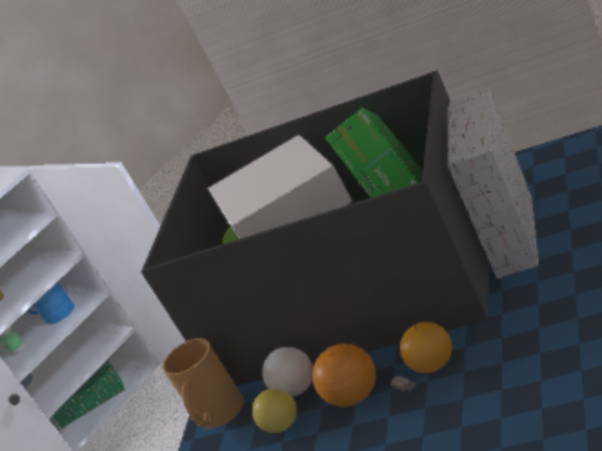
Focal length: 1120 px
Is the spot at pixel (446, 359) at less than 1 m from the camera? no
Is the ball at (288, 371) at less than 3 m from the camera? yes
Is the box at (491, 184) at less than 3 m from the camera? yes
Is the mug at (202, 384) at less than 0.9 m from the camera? no
